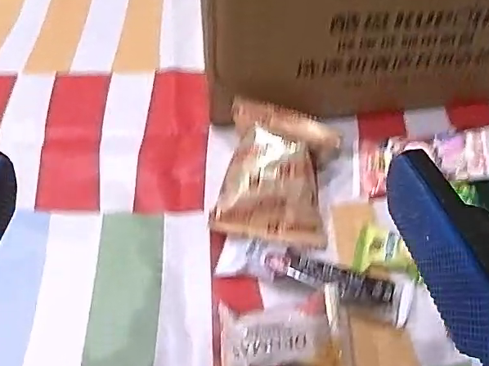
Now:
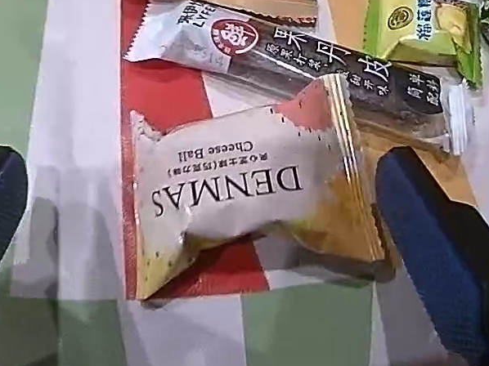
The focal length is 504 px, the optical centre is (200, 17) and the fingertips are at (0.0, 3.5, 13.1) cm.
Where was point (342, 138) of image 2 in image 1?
[331, 322]
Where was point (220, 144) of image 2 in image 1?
[268, 323]
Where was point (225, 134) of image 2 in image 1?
[270, 318]
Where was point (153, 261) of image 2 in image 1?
out of view
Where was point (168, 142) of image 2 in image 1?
[240, 322]
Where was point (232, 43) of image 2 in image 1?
[275, 268]
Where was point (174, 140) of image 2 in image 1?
[244, 321]
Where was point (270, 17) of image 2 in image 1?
[299, 246]
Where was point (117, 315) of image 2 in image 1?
out of view
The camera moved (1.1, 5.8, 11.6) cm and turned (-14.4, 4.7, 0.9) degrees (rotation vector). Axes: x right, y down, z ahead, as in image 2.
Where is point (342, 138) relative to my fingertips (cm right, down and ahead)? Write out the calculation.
Same point in image 1: (331, 322)
Lens distortion: too large to triangulate
Estimated depth ≈ 11.4 cm
Right of the camera ≈ 3.4 cm
Down from the camera ≈ 2.9 cm
Offset = (right, down, depth) - fingertips = (3.4, 2.9, 11.4) - (0.0, 3.5, 13.1) = (3.4, -0.6, -1.7) cm
Would closing now pinch that exact spot? maybe
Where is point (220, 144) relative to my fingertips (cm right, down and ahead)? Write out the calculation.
Same point in image 1: (268, 323)
Lens distortion: too large to triangulate
Estimated depth ≈ 11.1 cm
Right of the camera = (x - centre x) · depth / focal length = (220 - 200) · 11.1 / 504 = 0.4 cm
Down from the camera = (y - centre y) · depth / focal length = (144 - 17) · 11.1 / 504 = 2.8 cm
Offset = (right, down, depth) - fingertips = (0.4, 2.8, 11.1) - (0.0, 3.5, 13.1) = (0.4, -0.7, -2.0) cm
Would closing now pinch that exact spot? maybe
